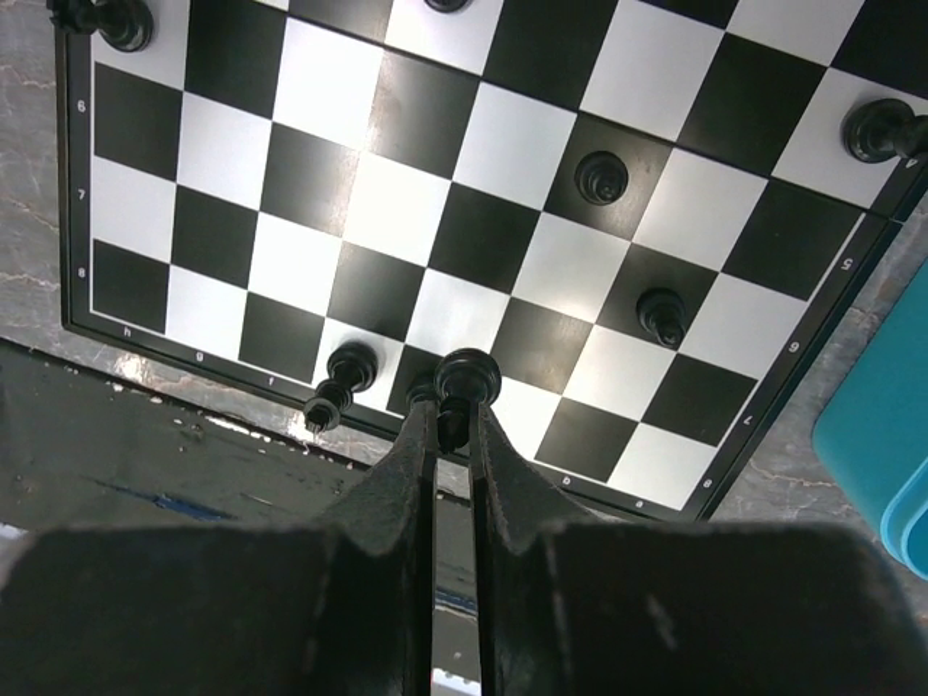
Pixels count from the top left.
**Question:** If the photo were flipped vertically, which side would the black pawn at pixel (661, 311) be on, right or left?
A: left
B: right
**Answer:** B

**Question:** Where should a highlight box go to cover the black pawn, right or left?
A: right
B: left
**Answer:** A

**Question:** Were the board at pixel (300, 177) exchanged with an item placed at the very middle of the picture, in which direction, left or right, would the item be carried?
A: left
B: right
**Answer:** A

